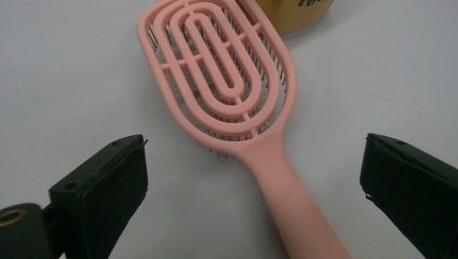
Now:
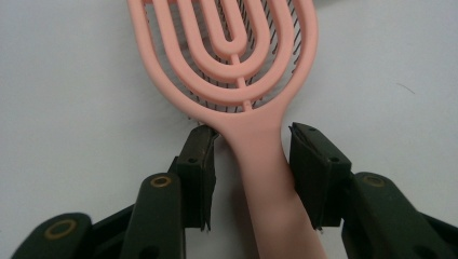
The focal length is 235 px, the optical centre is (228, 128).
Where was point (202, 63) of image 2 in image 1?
[216, 106]
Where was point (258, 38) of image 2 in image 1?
[252, 81]
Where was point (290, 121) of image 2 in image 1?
[291, 139]
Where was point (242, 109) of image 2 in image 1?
[251, 136]
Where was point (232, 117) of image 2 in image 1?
[244, 143]
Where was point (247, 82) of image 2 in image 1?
[251, 114]
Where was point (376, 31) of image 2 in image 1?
[347, 56]
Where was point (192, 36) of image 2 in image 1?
[206, 88]
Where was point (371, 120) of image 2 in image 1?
[358, 127]
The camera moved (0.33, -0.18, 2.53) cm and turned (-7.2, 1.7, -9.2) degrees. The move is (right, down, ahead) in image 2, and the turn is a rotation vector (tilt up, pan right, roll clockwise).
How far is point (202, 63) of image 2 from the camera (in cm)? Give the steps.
Match in image 1: (216, 106)
Lens distortion: small
With the camera's turn undone = (216, 106) rotated by (7.2, -1.7, 9.2) degrees = (215, 73)
Parallax in x = 215 - 202 = 13 px
Pixels from centre = 215 - 228 = -13 px
Depth = (focal length * move right - pixels from centre * move ahead) / parallax = (235 * 0.33 - (-13) * 2.53) / 13 = (77.55 - (-32.89)) / 13 = 110.44 / 13 = 8.5 cm
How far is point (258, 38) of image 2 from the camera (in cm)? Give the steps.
Match in image 1: (252, 81)
Lens distortion: small
With the camera's turn undone = (252, 81) rotated by (7.2, -1.7, 9.2) degrees = (255, 54)
Parallax in y = 54 - 38 = 16 px
Pixels from centre = 54 - 128 = -74 px
Depth = (focal length * move down - pixels from centre * move ahead) / parallax = (235 * (-0.18) - (-74) * 2.53) / 16 = (-42.3 - (-187.22)) / 16 = 144.92 / 16 = 9.1 cm
